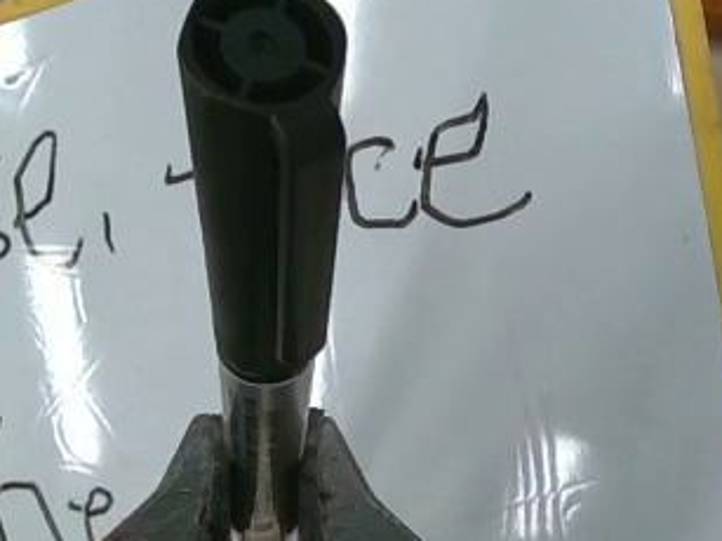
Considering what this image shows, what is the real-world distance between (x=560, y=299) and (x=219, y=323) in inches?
4.98

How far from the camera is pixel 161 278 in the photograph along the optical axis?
239mm

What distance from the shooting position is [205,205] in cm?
8.2

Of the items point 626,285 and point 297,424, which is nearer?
point 297,424

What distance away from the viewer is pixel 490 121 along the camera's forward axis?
208 mm

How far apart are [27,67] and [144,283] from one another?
6.6 centimetres

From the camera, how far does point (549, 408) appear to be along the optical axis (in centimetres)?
21.4

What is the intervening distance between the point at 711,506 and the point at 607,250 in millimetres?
62

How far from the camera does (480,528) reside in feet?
0.74

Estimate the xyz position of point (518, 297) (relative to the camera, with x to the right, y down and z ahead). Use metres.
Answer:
(0.035, 0.006, 0.212)

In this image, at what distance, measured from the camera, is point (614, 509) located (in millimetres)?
214

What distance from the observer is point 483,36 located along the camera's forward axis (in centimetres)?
20.5

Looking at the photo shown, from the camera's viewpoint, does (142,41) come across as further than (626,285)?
Yes

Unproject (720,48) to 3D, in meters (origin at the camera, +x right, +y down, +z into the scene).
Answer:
(0.121, -0.075, 0.322)

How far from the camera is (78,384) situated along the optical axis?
252mm

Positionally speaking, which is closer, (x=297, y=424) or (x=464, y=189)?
(x=297, y=424)
